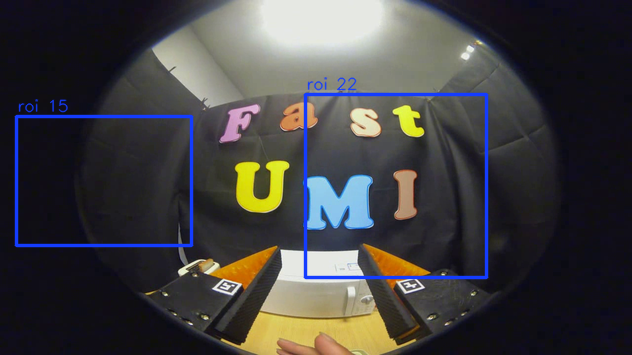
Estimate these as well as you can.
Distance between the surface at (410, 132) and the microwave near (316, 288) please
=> roughly 97.6 cm
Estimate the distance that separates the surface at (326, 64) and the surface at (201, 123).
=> roughly 160.5 cm
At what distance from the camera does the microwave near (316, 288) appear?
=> roughly 34.5 cm
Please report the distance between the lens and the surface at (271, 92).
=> roughly 195.7 cm
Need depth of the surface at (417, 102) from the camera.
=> roughly 87.2 cm
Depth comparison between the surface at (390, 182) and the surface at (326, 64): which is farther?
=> the surface at (326, 64)
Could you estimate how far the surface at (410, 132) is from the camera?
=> roughly 80.8 cm
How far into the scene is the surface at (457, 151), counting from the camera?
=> roughly 65.3 cm
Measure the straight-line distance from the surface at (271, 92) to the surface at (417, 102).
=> roughly 200.2 cm
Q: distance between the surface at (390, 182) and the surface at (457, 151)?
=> roughly 48.7 cm
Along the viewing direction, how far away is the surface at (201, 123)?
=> roughly 85.2 cm
